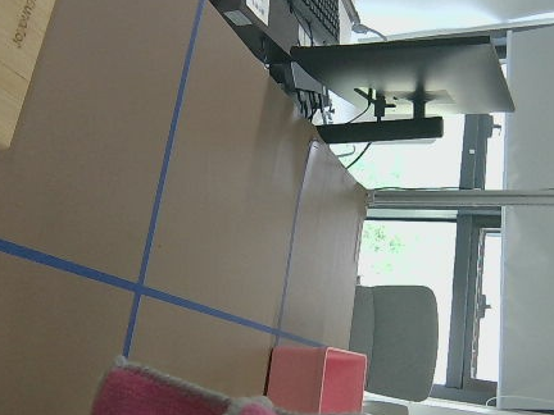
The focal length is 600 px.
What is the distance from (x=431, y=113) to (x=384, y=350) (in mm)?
1206

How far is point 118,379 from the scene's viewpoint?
0.273 meters

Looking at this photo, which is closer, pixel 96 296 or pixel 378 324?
pixel 96 296

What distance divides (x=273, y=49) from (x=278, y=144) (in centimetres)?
20.6

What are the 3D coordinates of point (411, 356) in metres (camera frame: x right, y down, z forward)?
(0.493, 0.550, 2.160)

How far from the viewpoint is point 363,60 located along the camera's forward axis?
38.63 inches

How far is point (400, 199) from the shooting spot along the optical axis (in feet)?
4.933

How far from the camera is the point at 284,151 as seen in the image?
1.037 metres

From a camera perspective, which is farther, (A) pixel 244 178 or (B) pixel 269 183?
(B) pixel 269 183

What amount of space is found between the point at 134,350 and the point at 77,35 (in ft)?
1.128

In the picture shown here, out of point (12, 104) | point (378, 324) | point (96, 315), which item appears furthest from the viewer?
point (378, 324)

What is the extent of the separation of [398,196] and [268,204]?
2.011 ft

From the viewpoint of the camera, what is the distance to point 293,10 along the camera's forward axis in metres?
1.270

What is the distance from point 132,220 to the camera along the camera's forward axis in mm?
677

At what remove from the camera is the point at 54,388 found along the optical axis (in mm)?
574

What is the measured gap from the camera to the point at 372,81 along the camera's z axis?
1077 millimetres

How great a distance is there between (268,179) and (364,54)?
25.2 centimetres

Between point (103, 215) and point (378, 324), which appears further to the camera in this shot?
point (378, 324)

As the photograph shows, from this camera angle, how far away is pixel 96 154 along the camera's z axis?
2.055 feet

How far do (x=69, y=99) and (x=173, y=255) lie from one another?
0.781 ft

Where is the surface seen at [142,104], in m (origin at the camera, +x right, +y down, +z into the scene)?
(-0.153, -0.118, 0.693)

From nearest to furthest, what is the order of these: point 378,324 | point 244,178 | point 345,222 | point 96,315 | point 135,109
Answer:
point 96,315 → point 135,109 → point 244,178 → point 345,222 → point 378,324

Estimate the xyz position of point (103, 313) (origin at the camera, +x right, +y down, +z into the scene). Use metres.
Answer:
(-0.184, 0.113, 0.634)
